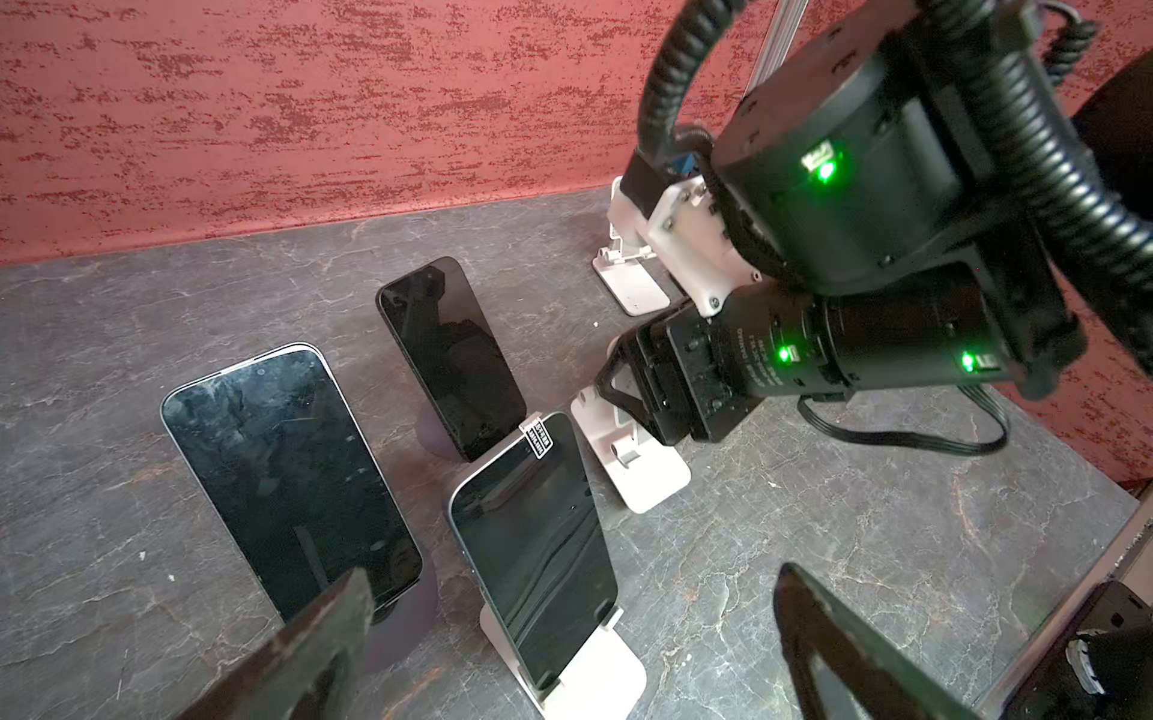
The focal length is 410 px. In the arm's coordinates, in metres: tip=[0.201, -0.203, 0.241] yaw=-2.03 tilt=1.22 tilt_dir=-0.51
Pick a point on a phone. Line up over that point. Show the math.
Phone: pixel (529, 529)
Going straight down, the gripper lands at: (525, 689)
Error right in the image: about -0.005 m
Error up in the image: about 0.051 m
Image right, in the arm's axes = (cos(yaw), sin(yaw)) = (cos(-2.03), sin(-2.03)) = (-0.443, -0.896)
Image up, in the arm's axes = (-sin(yaw), cos(yaw)) = (0.896, -0.443)
Move = error right * image right + error up * image up = -0.005 * (-0.443, -0.896) + 0.051 * (0.896, -0.443) = (0.048, -0.018) m
Target = tip + move = (0.201, -0.203) + (0.048, -0.018) = (0.249, -0.221) m
Distance to move = sqrt(0.048^2 + (-0.018)^2) = 0.051 m
Lined up to begin with (within 0.02 m)? 0.051 >= 0.02, so no
